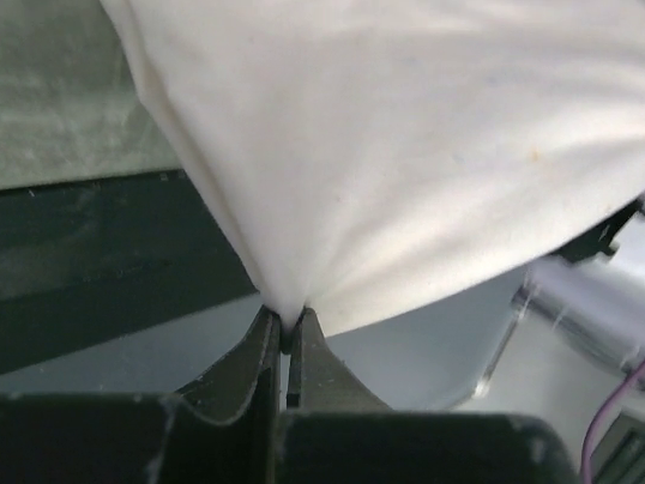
**Question:** Guess how far pixel [591, 181] is from the lens. (Unit: centimetres) Round it. Reply in plain English.
**Answer:** Pixel [591, 181] is at a depth of 20 centimeters.

**Question:** Distance of pixel [417, 394] from the lens in centimetres? Round it. Reply in plain English.
**Answer:** Seen from the camera, pixel [417, 394] lies at a depth of 77 centimeters.

**Question:** For pixel [82, 228] and pixel [282, 17], which is farther from the camera? Reply in plain English.
**Answer:** From the camera's viewpoint, the farther of pixel [82, 228] and pixel [282, 17] is pixel [82, 228].

**Question:** quick q: pixel [390, 342] farther from cam than pixel [512, 133]?
**Answer:** yes

